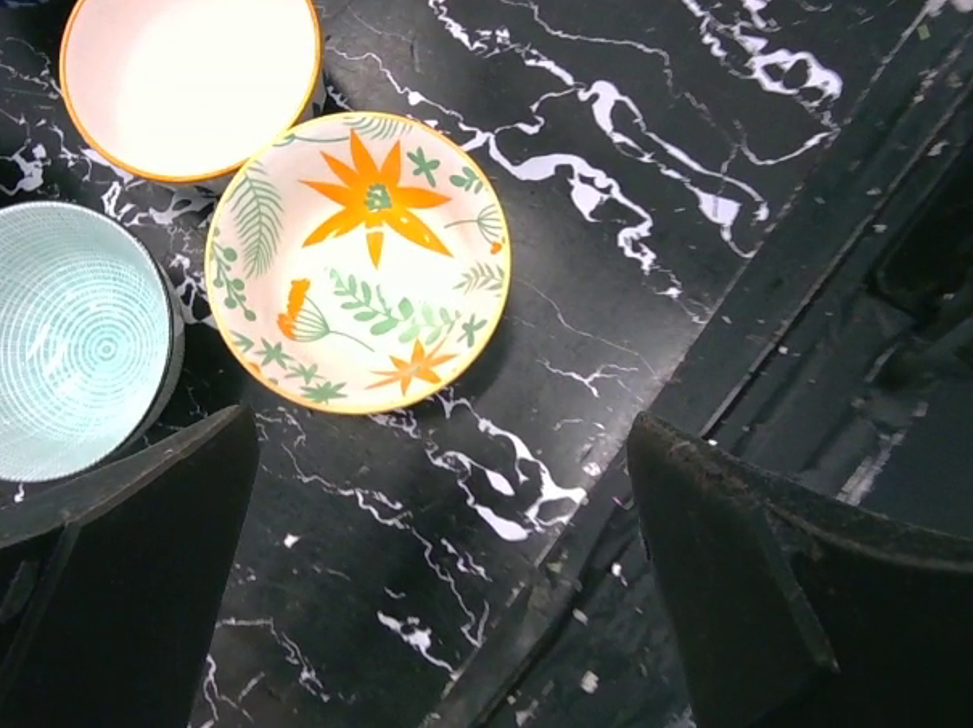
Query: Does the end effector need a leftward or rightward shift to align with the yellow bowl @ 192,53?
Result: The lateral correction needed for the yellow bowl @ 192,53 is to the left.
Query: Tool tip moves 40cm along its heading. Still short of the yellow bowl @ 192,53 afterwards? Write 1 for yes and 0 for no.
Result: 0
